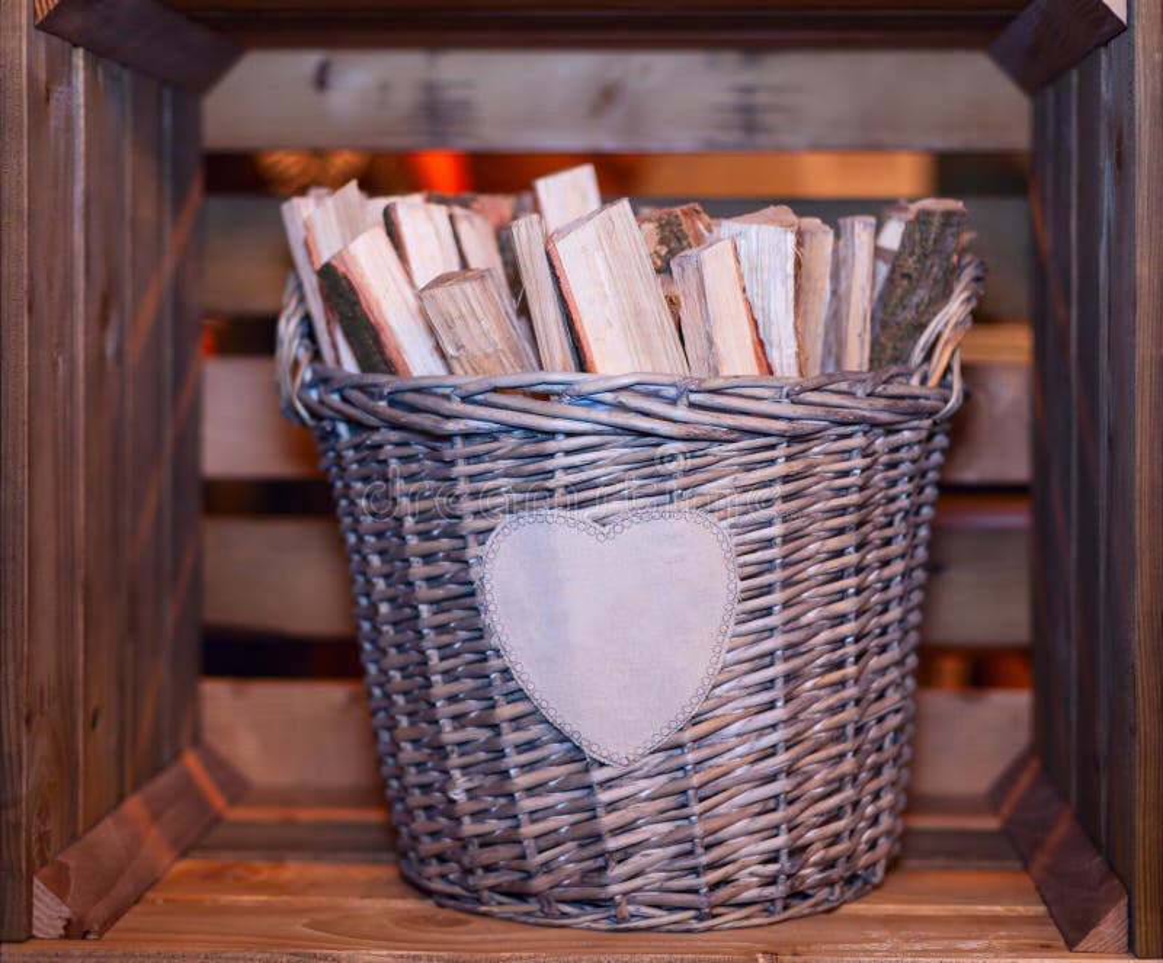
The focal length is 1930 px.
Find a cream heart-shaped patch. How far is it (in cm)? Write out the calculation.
Pixel: (611, 619)
Edges: (486, 543), (710, 683)
Apparent span = √((710 − 486)² + (683 − 543)²) = 264 px
Actual span ≈ 15.8 cm
Depth = focal length × actual span ÷ apparent span = 1930 × 15.8 ÷ 264 = 115.5 cm
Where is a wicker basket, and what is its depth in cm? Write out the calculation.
Pixel: (772, 692)
Edges: (348, 541), (912, 703)
Apparent span = √((912 − 348)² + (703 − 541)²) = 587 px
Actual span ≈ 36.3 cm
Depth = focal length × actual span ÷ apparent span = 1930 × 36.3 ÷ 587 = 119.4 cm
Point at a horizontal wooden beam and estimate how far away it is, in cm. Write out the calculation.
Pixel: (618, 102)
Edges: (211, 102), (1025, 102)
Apparent span = 1025 − 211 = 814 px
Actual span ≈ 63.1 cm
Depth = focal length × actual span ÷ apparent span = 1930 × 63.1 ÷ 814 = 149.6 cm
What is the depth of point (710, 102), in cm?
149.5
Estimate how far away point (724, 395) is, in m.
1.141
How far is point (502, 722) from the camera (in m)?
1.187
